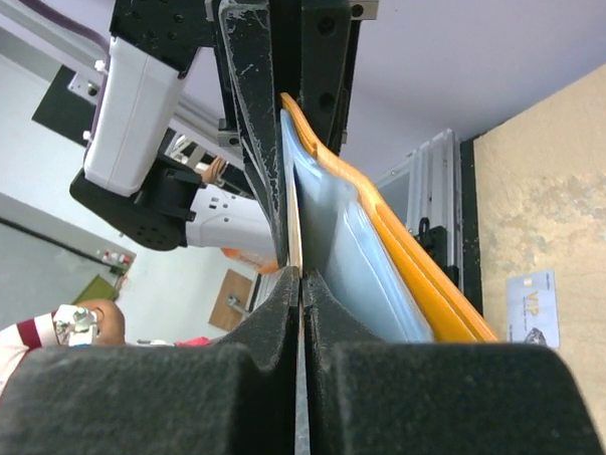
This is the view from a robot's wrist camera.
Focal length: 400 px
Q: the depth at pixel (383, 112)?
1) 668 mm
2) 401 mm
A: 1
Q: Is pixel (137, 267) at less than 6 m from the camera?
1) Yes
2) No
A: 1
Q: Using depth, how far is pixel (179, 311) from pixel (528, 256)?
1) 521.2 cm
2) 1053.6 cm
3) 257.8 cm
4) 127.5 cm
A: 3
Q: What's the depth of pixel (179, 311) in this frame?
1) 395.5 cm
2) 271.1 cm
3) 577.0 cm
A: 2
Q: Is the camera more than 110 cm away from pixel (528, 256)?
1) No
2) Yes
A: 1
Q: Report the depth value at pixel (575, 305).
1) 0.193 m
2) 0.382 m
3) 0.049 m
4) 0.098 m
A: 2
